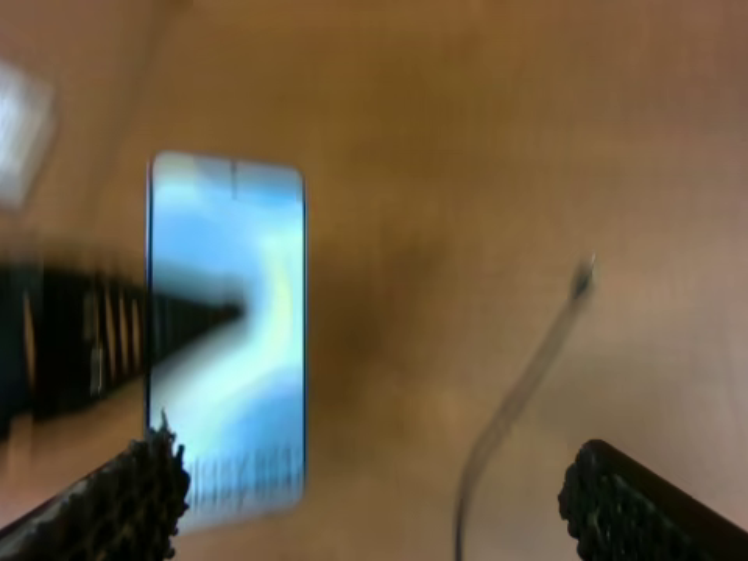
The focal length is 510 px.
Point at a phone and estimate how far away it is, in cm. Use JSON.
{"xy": [225, 203], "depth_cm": 23.0}
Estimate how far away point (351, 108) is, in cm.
52.5
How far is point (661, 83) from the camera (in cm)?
38.1
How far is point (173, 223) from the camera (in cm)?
22.0
